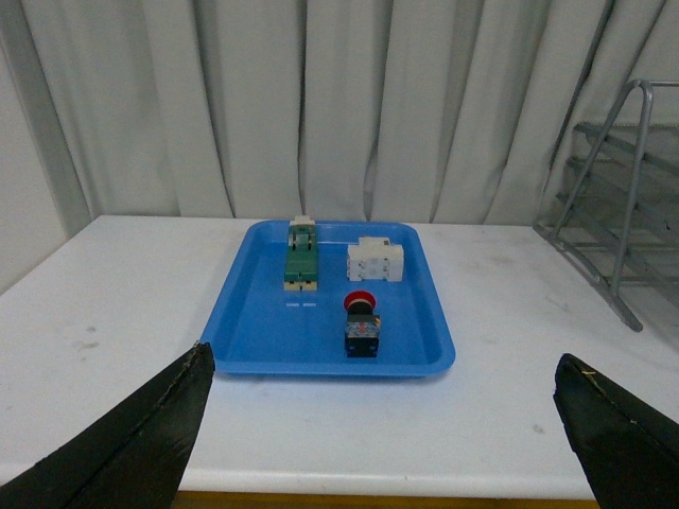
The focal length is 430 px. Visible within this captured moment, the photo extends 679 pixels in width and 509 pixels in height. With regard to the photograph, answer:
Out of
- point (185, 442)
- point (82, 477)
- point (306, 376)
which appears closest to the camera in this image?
point (82, 477)

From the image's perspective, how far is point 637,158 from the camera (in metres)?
0.469

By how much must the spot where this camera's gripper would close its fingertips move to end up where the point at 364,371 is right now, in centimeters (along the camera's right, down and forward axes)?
(1.5, 8.6, 30.6)

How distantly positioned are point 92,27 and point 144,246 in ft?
1.014

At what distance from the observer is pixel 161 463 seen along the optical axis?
0.257 ft

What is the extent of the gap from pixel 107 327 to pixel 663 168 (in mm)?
642

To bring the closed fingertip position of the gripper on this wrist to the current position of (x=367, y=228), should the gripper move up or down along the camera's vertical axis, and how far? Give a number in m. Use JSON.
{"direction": "up", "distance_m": 0.072}

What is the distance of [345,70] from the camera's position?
58.7cm

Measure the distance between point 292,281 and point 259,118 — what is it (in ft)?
0.846

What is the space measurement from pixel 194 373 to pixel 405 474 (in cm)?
31.0

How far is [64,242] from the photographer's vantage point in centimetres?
67.3

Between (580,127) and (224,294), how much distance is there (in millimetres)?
559

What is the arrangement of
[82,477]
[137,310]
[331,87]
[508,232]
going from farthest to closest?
[508,232] → [331,87] → [137,310] → [82,477]

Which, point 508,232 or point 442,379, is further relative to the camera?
point 508,232

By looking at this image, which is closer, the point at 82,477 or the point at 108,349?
the point at 82,477

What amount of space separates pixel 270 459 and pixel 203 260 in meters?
0.353

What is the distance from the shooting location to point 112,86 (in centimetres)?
61.0

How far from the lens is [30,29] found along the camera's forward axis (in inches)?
22.58

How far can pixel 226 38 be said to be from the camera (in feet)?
1.861

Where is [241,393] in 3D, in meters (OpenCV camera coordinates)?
(-0.096, 0.130, 0.413)

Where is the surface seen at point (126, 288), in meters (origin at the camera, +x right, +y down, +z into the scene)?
(-0.283, 0.038, 0.562)

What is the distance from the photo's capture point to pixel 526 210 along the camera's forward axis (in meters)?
0.723

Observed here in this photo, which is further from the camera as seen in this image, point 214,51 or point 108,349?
point 214,51

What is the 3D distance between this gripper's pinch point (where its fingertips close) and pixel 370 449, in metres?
0.299

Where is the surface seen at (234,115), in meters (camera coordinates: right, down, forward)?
(-0.154, -0.216, 0.626)

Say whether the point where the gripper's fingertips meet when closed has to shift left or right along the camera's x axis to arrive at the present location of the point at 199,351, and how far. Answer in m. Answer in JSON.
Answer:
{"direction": "left", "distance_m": 0.040}

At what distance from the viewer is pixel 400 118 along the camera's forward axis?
0.632 metres
